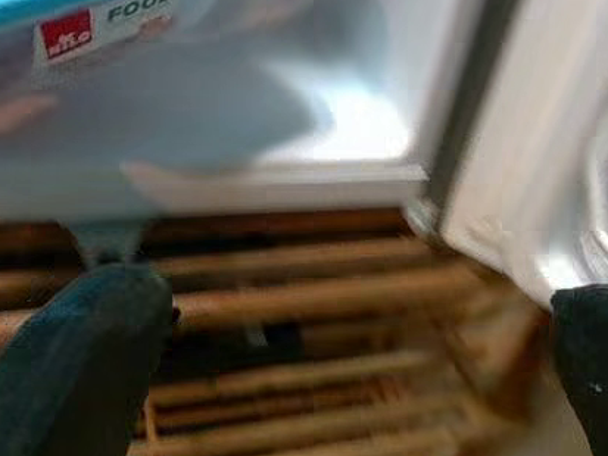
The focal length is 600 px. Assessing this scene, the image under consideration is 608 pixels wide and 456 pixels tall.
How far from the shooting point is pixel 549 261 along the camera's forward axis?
9.08 inches

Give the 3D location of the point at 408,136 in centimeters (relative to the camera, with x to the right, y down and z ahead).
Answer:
(6.1, -5.3, 34.4)

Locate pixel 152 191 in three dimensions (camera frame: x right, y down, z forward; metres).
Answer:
(-0.082, -0.020, 0.326)

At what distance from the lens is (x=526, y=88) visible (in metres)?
0.23

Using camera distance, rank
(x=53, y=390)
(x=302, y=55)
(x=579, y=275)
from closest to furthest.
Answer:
1. (x=53, y=390)
2. (x=579, y=275)
3. (x=302, y=55)

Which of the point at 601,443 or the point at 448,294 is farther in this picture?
the point at 448,294

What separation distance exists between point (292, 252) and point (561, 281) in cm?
16.9

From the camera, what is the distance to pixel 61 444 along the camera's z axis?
0.06m

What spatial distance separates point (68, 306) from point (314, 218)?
302 millimetres

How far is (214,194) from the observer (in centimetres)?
33.8

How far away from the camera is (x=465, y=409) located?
0.50 meters

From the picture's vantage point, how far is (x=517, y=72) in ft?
0.79

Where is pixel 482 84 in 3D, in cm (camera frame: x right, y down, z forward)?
(8.2, -6.6, 27.4)

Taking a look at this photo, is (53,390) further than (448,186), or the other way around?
(448,186)

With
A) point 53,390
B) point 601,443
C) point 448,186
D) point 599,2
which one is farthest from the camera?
point 448,186

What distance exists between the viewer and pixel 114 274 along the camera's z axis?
0.288ft

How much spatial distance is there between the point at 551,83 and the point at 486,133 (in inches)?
2.42

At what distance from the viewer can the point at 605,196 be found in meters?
0.21

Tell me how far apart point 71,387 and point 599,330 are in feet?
0.23

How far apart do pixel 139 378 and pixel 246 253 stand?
270mm

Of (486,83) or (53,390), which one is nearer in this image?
(53,390)

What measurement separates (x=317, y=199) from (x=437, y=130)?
81mm

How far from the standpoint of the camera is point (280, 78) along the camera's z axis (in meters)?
0.40
